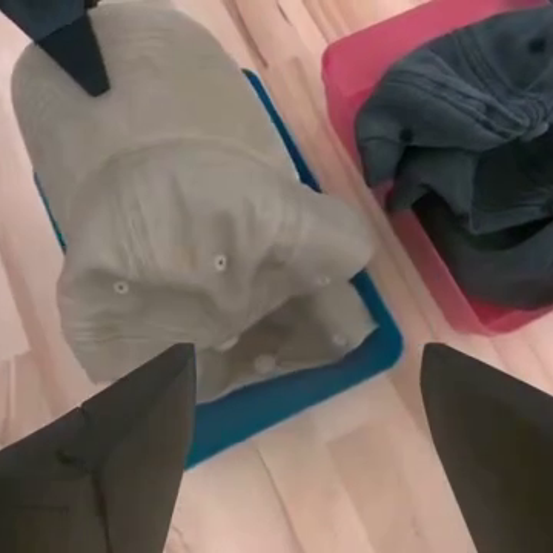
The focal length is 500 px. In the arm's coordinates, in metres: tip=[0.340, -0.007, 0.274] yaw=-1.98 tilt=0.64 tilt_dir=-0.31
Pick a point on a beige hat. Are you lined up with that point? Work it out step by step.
Beige hat: at (194, 162)
Going straight down, the gripper lands at: (307, 405)
Gap right in the image ≈ -0.053 m
Gap up in the image ≈ 0.108 m
Image right, in the arm's axes = (cos(yaw), sin(yaw)) = (cos(-1.98), sin(-1.98)) = (-0.398, -0.917)
Image up, in the arm's axes = (-sin(yaw), cos(yaw)) = (0.917, -0.398)
Move = gap right · image right + gap up · image up = -0.053 · (-0.398, -0.917) + 0.108 · (0.917, -0.398) = (0.120, 0.006) m
Goal = tip + move = (0.340, -0.007) + (0.120, 0.006) = (0.460, -0.001) m
Length of the move = √(0.120² + 0.006²) = 0.120 m
Lined up (within 0.02 m)? 0.120 ≥ 0.02, so no
